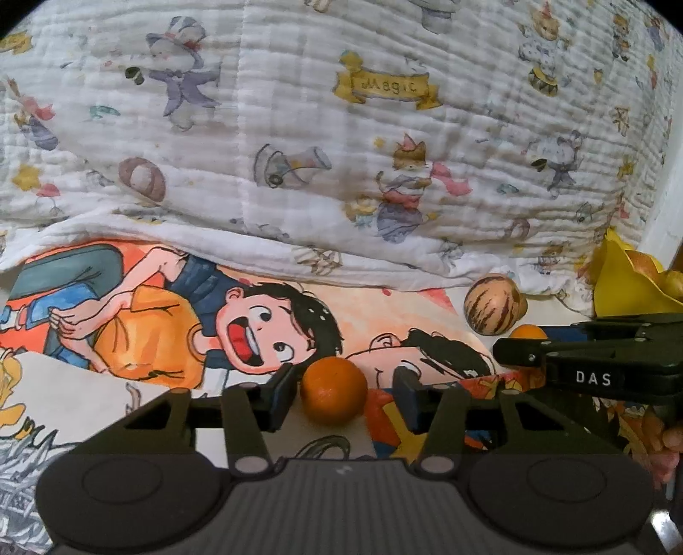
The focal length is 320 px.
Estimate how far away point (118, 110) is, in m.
0.137
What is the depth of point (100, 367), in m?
0.131
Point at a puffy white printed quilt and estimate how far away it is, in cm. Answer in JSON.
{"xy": [342, 150], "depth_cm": 17.8}
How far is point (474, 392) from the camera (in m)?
0.186
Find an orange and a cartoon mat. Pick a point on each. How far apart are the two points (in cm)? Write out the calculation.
Orange: at (334, 391), depth ≈ 14.3 cm
Cartoon mat: at (171, 325), depth ≈ 16.6 cm
Gap in the image plane ≈ 10.1 cm
Depth gap = 16.6 − 14.3 = 2.3 cm
Total distance = √(gap in the image plane² + depth gap²) = √(10.1² + 2.3²) = 10.4 cm
